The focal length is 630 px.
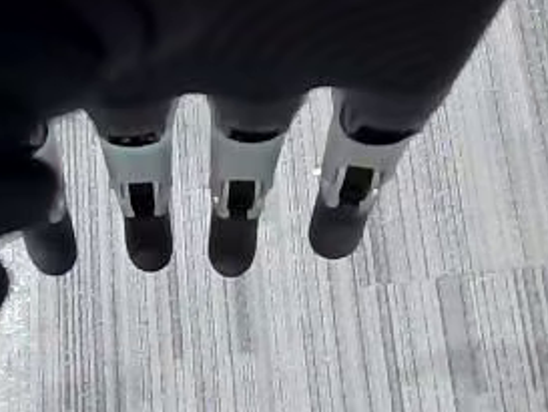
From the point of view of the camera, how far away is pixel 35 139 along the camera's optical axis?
0.065 m

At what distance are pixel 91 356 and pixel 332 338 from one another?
8.98 inches

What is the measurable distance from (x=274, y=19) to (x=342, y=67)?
0.061 feet

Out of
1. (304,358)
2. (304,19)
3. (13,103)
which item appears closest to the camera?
(13,103)

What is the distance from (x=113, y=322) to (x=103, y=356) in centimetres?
3.5

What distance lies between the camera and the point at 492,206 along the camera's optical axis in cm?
63.2

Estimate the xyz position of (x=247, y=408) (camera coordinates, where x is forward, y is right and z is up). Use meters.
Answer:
(0.562, -0.021, -0.183)

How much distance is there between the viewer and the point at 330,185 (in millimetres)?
166

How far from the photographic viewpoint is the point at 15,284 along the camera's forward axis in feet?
1.993

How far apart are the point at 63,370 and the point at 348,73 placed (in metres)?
0.556

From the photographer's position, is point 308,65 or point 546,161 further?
point 546,161

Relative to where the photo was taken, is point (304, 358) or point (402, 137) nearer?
point (402, 137)

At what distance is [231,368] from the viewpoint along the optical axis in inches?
22.58

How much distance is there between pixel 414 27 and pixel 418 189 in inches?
21.77

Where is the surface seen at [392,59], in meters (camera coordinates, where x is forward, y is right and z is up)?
(0.096, 0.015, 0.019)

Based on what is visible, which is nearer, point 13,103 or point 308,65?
point 13,103

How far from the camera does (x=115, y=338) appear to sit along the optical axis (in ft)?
1.924

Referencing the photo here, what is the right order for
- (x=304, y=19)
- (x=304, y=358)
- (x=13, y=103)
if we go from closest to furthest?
1. (x=13, y=103)
2. (x=304, y=19)
3. (x=304, y=358)

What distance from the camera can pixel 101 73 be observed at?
66 millimetres

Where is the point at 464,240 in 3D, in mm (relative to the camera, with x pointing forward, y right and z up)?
(617, 166, -34)

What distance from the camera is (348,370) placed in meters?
0.574

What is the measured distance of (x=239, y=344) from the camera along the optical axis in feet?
1.904
